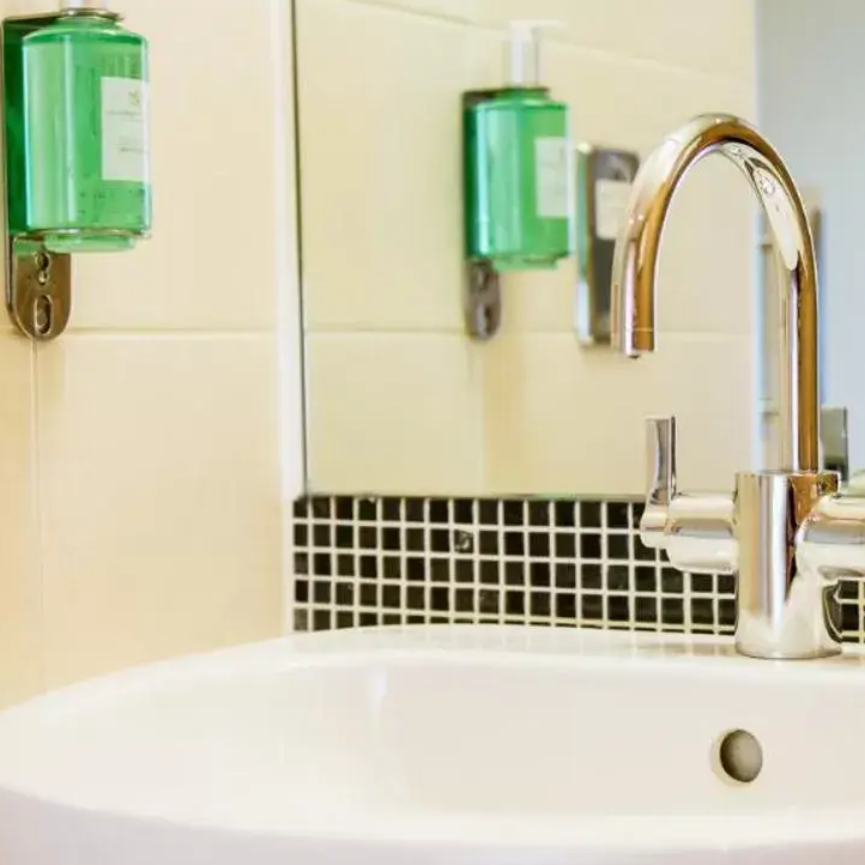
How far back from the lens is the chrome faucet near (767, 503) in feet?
4.9
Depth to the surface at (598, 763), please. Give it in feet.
5.0
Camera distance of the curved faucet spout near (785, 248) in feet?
5.0
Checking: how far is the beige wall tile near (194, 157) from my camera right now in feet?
5.5
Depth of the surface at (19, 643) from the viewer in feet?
5.1
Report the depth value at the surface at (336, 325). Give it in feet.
5.8
